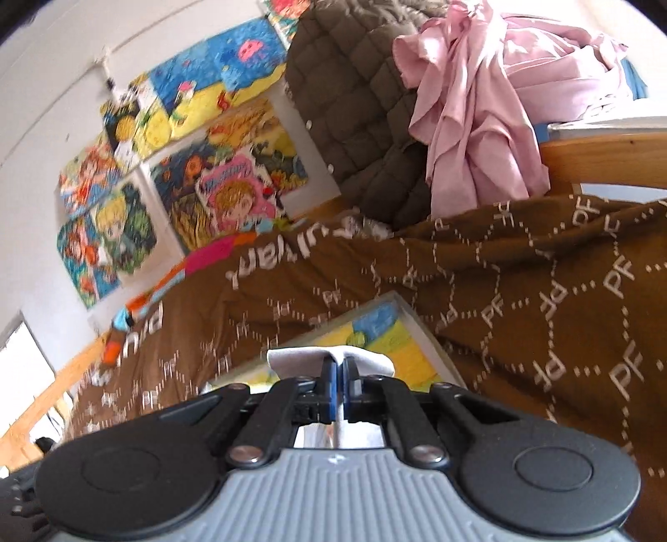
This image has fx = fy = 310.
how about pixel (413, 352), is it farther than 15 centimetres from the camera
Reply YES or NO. YES
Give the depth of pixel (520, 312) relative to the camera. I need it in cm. 26.8 centimetres
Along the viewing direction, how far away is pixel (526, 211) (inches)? 11.0 inches
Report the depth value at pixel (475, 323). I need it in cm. 32.1 centimetres
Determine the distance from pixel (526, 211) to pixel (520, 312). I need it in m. 0.109 metres
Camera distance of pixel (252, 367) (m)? 0.488 metres
